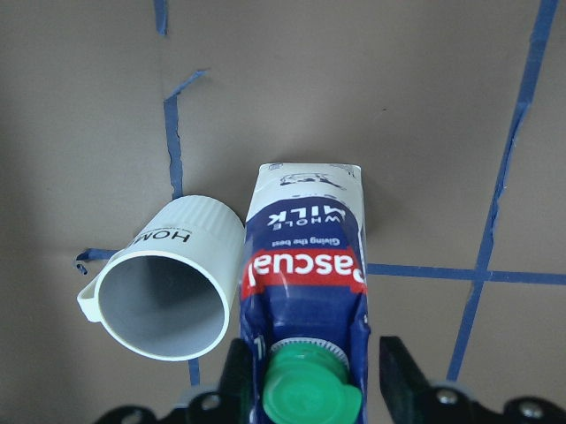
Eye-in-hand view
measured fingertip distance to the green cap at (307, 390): 0.026 m.
